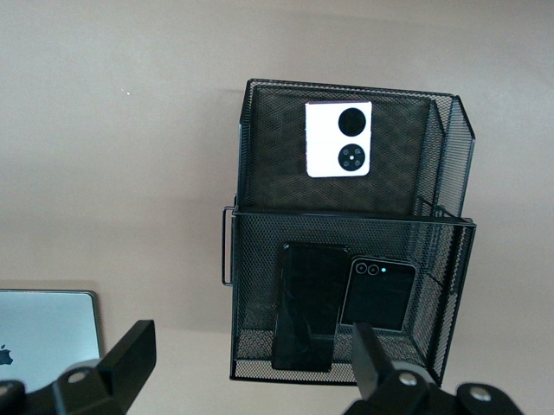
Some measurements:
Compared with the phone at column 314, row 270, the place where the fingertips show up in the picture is lower.
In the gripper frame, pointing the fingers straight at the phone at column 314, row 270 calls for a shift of 51 mm right and 29 mm down.
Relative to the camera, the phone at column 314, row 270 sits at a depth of 363 mm.
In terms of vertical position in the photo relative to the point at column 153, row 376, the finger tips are further up.
